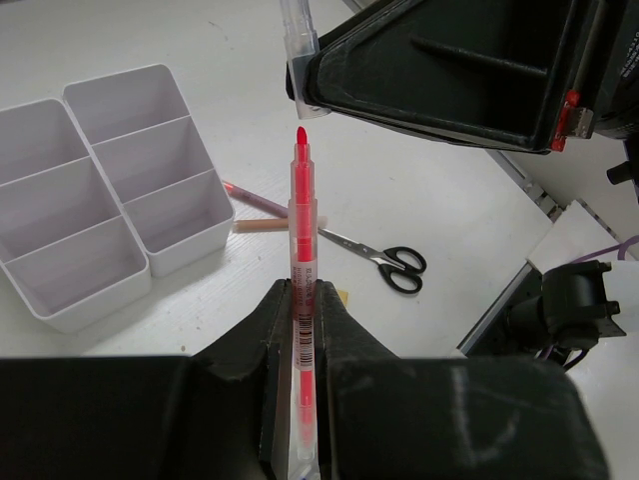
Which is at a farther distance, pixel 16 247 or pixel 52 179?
pixel 16 247

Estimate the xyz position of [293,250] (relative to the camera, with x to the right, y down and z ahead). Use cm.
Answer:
(-1.0, 0.2, 13.7)

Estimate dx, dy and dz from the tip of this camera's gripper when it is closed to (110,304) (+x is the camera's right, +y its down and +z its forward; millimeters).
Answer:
(-192, 39, 213)

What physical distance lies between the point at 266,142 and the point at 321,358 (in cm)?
48.4

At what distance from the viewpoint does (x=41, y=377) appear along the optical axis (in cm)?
3.3

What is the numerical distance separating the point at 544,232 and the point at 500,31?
583 mm

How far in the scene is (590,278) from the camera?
0.41 metres

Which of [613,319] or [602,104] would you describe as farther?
[613,319]

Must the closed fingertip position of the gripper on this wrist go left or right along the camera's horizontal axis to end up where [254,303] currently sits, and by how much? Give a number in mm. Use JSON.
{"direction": "left", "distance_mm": 70}

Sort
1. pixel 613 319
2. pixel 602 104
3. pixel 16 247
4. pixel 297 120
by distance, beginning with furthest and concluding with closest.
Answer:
pixel 297 120 → pixel 613 319 → pixel 16 247 → pixel 602 104

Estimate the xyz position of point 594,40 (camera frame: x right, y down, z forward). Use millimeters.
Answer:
(88, -66, 125)

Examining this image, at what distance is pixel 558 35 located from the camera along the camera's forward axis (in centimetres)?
12.3

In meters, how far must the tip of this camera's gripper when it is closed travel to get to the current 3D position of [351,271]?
0.34

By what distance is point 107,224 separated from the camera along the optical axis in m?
0.33

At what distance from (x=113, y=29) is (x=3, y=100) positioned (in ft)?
0.56

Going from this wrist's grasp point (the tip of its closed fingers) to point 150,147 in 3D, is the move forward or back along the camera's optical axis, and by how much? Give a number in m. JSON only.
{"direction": "forward", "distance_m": 0.225}

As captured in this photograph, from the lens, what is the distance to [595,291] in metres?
0.40

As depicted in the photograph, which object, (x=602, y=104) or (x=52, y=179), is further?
(x=52, y=179)

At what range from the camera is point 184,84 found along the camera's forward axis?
52.3 centimetres

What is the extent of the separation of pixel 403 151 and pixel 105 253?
0.43 meters

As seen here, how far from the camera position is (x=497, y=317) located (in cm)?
52.2

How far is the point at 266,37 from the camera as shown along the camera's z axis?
23.90 inches

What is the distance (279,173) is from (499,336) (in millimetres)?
360

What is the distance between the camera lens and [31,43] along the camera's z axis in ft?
1.56

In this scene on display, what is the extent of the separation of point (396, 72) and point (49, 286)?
37.6 centimetres

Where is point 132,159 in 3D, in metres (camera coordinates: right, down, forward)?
(-0.183, -0.083, 0.373)

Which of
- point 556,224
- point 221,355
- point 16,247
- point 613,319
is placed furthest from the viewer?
point 556,224
